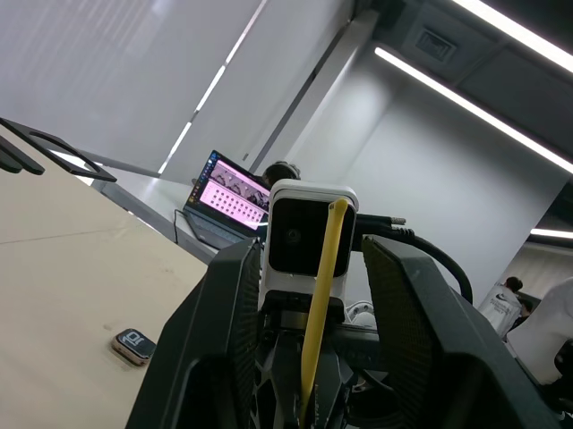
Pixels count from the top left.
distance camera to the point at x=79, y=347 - 0.303 m
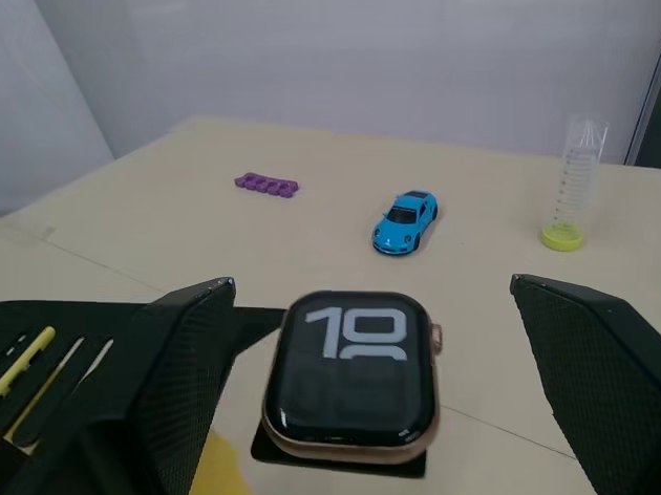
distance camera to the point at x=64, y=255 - 0.473 m
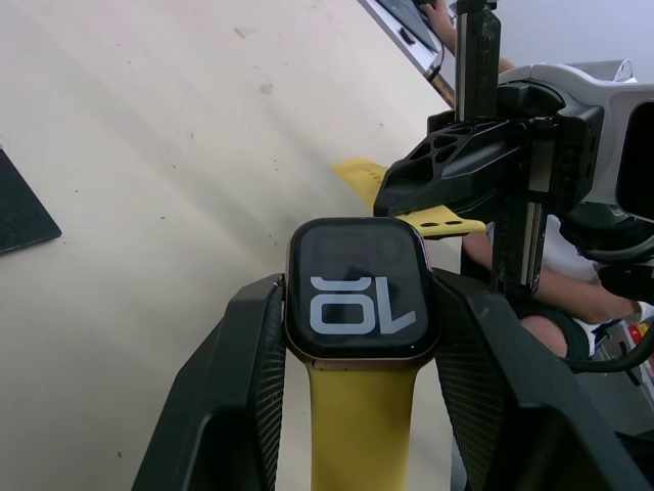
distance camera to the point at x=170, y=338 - 0.146 m
